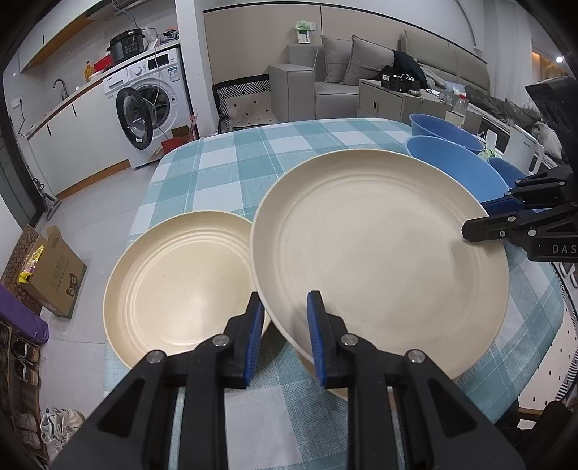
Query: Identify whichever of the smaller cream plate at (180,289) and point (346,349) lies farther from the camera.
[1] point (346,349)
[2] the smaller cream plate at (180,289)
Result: [2] the smaller cream plate at (180,289)
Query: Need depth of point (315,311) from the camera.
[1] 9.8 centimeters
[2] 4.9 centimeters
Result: [1] 9.8 centimeters
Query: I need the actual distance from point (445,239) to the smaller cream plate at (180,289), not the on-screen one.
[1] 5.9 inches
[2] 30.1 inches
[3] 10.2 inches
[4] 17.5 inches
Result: [3] 10.2 inches
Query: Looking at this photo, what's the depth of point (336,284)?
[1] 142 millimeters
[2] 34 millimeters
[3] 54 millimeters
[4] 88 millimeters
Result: [1] 142 millimeters
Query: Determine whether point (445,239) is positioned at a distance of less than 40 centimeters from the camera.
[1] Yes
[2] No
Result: [1] Yes
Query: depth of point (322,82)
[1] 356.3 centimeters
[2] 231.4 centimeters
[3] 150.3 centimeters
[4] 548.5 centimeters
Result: [3] 150.3 centimeters
